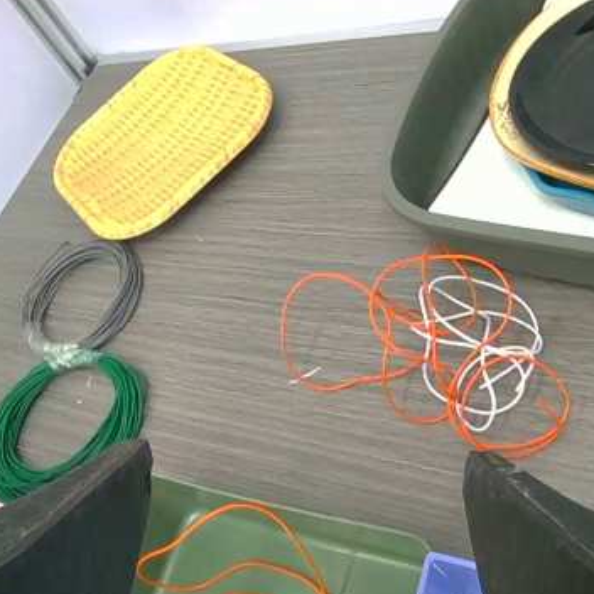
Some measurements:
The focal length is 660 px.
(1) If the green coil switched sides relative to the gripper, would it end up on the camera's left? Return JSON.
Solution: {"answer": "no"}
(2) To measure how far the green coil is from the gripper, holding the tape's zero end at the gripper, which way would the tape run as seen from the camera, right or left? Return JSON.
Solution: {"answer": "left"}
